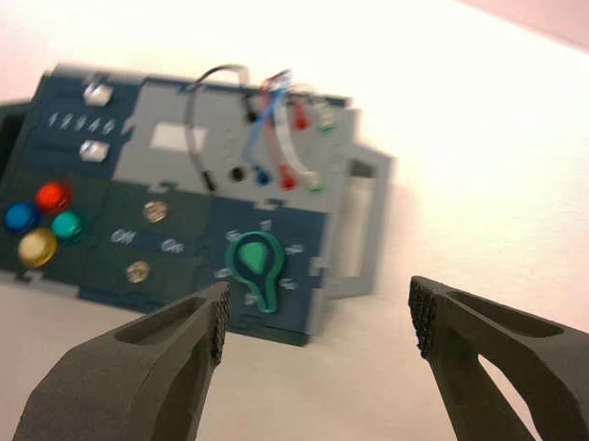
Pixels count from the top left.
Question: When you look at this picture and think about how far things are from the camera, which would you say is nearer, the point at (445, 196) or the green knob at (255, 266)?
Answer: The green knob at (255, 266) sits closer.

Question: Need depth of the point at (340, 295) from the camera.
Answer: 0.323 m from the camera.

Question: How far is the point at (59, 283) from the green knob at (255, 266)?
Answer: Best guess: 0.178 m.

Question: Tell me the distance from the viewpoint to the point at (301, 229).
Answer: 0.338 m or so.

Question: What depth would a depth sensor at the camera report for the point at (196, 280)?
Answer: The point at (196, 280) sits about 0.337 m away.

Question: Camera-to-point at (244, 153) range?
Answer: Roughly 0.361 m.

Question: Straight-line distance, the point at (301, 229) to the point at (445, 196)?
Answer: Estimated: 0.176 m.

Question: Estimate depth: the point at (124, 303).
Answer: Roughly 0.339 m.

